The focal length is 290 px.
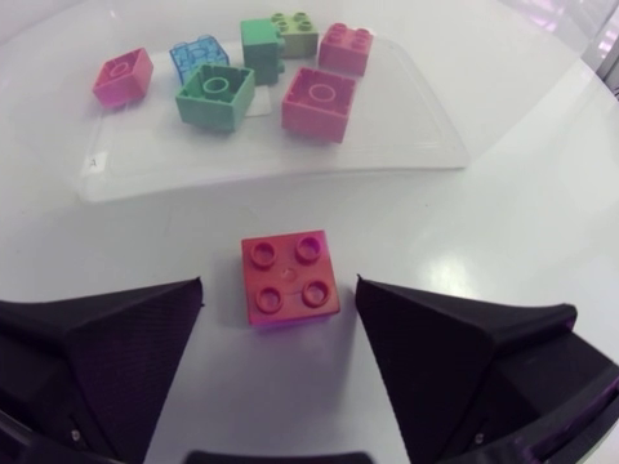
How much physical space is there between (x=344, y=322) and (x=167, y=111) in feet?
0.50

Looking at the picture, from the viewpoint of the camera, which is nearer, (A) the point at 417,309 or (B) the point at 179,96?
(A) the point at 417,309

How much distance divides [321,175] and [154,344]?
106 mm

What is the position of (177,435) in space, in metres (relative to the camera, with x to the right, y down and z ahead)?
(-0.050, 0.084, 0.089)

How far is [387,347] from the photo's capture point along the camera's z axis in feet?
0.28

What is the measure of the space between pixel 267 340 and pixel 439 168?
0.13 meters

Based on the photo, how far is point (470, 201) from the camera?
0.15 meters

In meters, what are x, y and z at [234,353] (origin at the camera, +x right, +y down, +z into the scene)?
(-0.029, 0.049, 0.106)

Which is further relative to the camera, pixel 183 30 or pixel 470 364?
pixel 183 30

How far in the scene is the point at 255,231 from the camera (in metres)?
0.13

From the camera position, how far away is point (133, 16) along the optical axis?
0.14 metres

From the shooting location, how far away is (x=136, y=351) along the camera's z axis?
0.06 metres

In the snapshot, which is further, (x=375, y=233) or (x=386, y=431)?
(x=375, y=233)

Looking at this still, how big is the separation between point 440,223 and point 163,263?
13.4cm

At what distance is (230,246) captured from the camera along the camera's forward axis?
0.12 metres

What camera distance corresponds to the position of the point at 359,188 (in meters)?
0.14

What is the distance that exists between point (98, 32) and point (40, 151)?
0.17 meters

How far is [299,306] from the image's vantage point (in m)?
0.10

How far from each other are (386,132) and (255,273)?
0.11 metres

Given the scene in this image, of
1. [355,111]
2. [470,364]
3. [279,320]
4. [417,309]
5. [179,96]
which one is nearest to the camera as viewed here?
[470,364]

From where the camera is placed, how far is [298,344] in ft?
0.36

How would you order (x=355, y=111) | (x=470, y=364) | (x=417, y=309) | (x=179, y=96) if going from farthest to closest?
(x=355, y=111) > (x=179, y=96) > (x=417, y=309) > (x=470, y=364)

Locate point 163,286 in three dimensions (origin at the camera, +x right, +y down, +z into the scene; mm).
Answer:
(-44, 18, 81)
